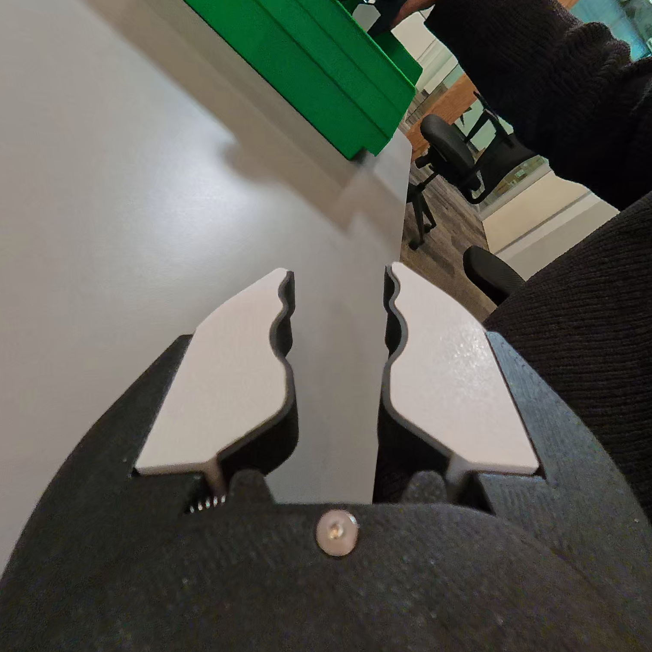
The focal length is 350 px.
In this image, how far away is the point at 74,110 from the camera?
185 millimetres

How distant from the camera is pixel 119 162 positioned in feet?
0.613

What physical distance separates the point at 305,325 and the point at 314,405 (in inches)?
1.97

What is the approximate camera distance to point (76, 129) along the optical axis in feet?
0.590

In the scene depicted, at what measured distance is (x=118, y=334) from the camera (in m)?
0.147

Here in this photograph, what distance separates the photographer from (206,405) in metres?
0.077

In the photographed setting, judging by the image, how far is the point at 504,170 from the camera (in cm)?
177.3

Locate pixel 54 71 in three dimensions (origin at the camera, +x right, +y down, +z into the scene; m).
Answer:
(-0.149, -0.142, 0.188)

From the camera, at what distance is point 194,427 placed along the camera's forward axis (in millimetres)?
73

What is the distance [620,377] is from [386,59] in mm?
323

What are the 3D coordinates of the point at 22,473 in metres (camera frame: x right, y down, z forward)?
(-0.090, 0.043, 0.113)

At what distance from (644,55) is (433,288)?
5.846 meters

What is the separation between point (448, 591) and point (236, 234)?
20.6 cm

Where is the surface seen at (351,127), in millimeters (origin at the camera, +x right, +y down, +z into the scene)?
(30, -219, 359)

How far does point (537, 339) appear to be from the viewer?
25.8cm

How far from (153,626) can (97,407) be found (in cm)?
10.5

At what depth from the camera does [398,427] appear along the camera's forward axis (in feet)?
0.233

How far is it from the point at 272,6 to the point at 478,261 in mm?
333
